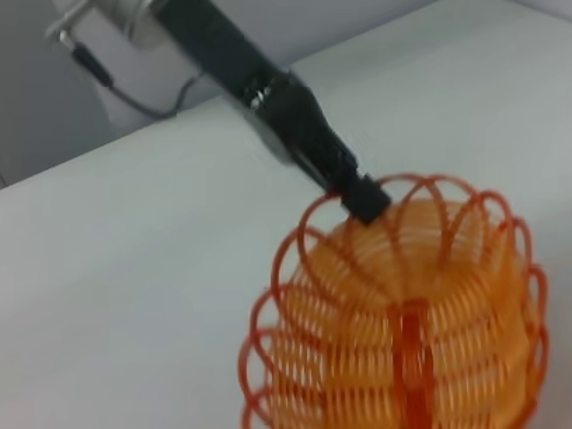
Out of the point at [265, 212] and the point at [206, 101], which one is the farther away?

Probably the point at [206, 101].

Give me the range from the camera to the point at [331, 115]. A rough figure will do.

The depth is 780 millimetres.

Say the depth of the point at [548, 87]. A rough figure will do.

Looks like 691 millimetres.

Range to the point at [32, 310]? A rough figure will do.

I'd say 655 millimetres.

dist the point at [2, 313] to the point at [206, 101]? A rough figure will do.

roughly 335 millimetres

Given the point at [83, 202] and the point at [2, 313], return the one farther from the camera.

I think the point at [83, 202].

